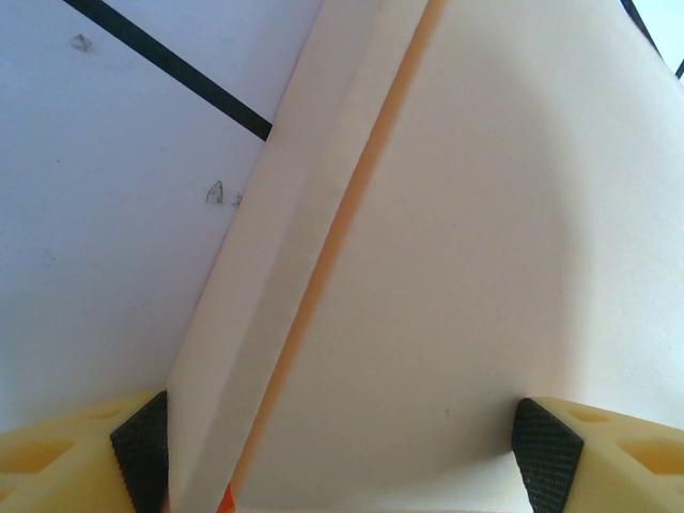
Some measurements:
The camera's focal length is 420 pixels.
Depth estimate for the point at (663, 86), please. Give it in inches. The distance between the lens and the point at (663, 86) is 5.7 inches.
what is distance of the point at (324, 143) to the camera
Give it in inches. Measured from the camera, the point at (324, 143) is 3.1 inches away.
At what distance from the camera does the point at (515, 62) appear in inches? Measured from the camera, the point at (515, 62) is 4.3 inches away.
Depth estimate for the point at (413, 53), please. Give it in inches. From the lens, the point at (413, 53) is about 3.7 inches away.
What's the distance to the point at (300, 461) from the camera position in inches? From the lens, the point at (300, 461) is about 3.5 inches away.
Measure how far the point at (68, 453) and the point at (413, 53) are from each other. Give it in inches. As the crow flies, the point at (68, 453) to the point at (413, 53) is 4.0 inches.
